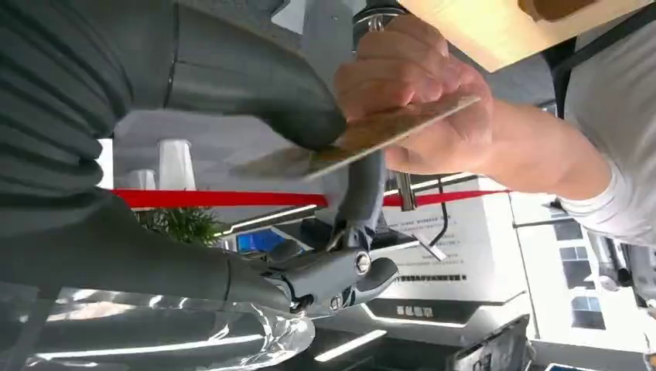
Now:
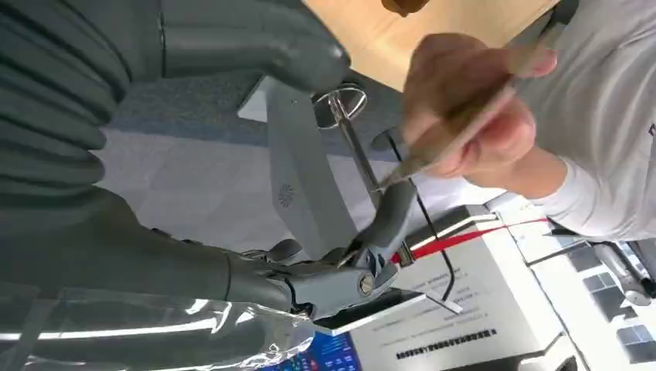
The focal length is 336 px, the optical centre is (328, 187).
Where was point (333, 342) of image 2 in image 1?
hidden
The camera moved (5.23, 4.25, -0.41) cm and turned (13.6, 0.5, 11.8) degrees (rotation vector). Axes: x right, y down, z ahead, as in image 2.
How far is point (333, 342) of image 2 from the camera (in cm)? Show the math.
Match in image 1: hidden, so can't triangulate
Estimated depth ≈ 694.1 cm
